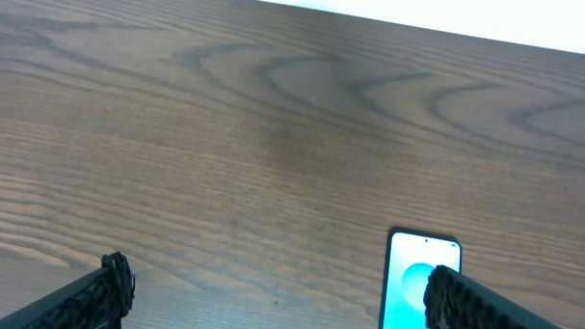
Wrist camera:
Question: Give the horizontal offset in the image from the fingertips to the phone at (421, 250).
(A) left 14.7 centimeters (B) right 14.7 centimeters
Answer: (B)

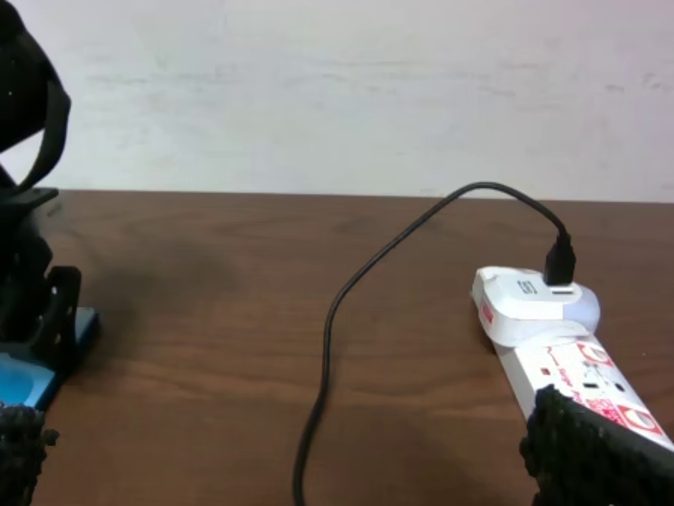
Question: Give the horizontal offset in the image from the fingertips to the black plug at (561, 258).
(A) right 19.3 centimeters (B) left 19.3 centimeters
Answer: (A)

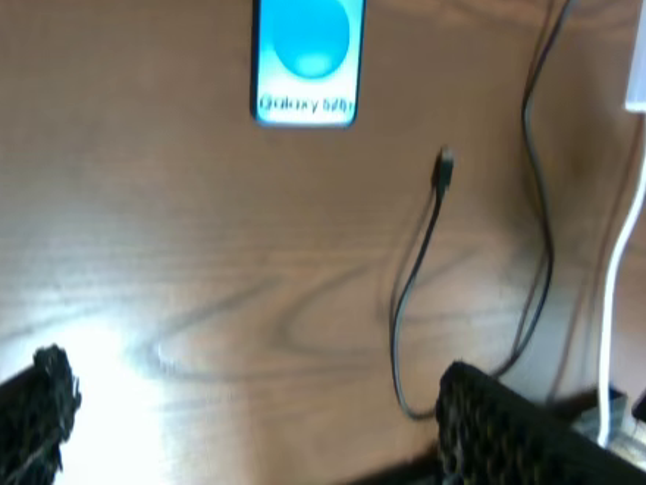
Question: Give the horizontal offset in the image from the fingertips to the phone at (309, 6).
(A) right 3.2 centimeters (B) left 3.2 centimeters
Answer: (A)

